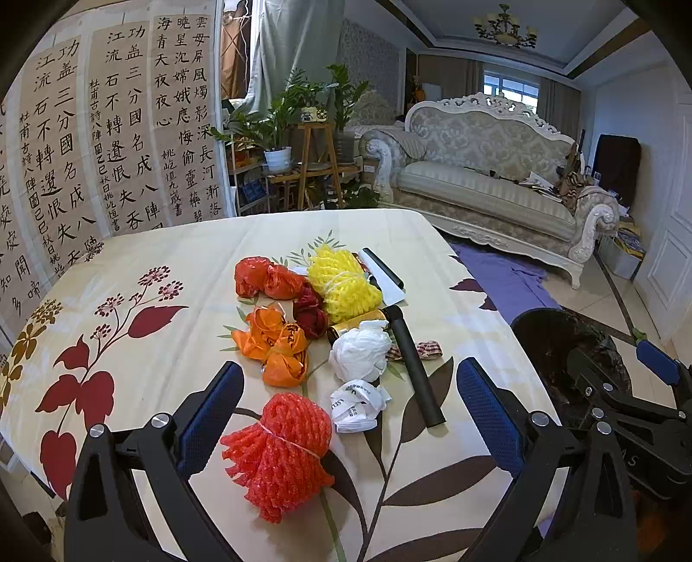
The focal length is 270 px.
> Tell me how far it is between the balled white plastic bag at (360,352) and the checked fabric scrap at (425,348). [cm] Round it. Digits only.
6
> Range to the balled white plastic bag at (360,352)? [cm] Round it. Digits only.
19
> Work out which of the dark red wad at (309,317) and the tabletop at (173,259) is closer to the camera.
dark red wad
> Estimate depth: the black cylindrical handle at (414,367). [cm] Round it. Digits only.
20
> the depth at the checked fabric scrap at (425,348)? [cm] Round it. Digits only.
22
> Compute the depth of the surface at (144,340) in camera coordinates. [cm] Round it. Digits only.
22
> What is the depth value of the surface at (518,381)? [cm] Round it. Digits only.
19
